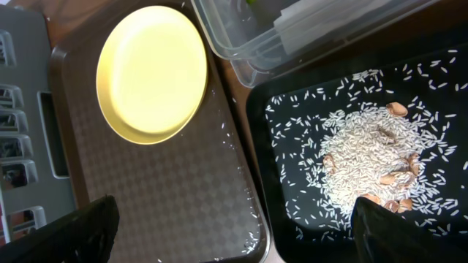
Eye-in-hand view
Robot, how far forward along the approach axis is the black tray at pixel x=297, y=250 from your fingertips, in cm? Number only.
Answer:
10.6
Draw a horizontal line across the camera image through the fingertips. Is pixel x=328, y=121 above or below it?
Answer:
above
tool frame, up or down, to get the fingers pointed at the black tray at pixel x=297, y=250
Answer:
down
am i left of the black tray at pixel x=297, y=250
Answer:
yes
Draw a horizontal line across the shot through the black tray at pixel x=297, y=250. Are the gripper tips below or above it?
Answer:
above
